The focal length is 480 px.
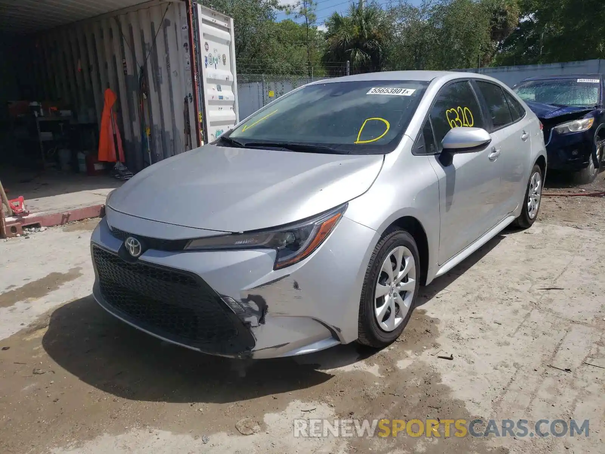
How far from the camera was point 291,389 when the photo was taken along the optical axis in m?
2.57

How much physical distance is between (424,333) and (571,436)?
1.06m

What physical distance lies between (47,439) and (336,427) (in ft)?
4.43

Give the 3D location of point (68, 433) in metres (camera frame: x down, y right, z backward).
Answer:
(0.98, -1.11, -2.28)

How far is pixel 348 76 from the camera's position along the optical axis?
4051 mm

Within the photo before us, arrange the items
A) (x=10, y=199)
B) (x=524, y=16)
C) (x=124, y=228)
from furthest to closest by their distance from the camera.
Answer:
(x=524, y=16) > (x=10, y=199) > (x=124, y=228)

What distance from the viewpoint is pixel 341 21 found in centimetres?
2761

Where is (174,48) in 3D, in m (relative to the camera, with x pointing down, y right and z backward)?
(-2.66, -1.92, -7.20)

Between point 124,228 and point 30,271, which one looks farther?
point 30,271

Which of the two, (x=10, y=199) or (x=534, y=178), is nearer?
(x=534, y=178)

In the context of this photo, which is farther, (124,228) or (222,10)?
(222,10)

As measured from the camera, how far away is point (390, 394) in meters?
2.54

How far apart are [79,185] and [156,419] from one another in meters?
6.20

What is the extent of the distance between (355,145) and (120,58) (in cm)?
669

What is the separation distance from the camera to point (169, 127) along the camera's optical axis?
772cm

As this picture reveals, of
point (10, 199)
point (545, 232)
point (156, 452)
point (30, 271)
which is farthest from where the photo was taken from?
point (10, 199)

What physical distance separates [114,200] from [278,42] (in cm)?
2325

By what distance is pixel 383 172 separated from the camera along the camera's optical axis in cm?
278

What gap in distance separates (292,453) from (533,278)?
273 centimetres

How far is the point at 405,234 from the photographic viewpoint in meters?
2.84

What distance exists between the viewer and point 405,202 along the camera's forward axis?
2.79m

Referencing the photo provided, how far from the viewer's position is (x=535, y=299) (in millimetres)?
3578

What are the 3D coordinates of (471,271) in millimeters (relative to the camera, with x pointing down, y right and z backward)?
(380, 1461, -4156)
